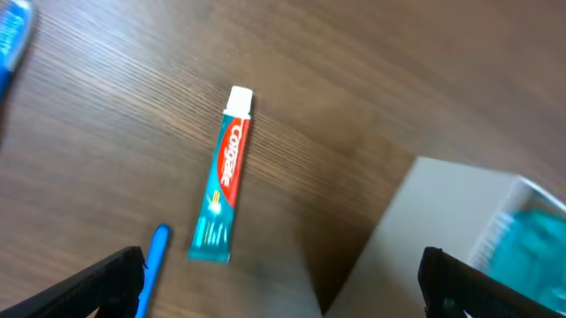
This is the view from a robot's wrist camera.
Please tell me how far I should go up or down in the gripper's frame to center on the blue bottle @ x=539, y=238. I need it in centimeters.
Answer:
4.3 cm down
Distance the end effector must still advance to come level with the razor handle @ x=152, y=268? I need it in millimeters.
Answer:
around 93 mm
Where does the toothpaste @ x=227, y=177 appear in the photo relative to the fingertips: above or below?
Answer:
above
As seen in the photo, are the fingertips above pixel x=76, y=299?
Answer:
yes
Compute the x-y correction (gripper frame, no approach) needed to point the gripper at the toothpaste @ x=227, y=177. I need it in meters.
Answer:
0.042 m left; 0.037 m down
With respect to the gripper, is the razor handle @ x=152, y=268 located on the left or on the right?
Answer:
left
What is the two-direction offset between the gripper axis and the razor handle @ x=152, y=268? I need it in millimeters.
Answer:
102 mm left; 103 mm down
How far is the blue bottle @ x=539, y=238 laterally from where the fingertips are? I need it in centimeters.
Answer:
15.1 cm right
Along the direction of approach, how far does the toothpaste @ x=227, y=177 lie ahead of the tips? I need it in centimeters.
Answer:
around 12.1 cm
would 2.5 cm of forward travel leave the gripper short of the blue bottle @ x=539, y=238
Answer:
yes
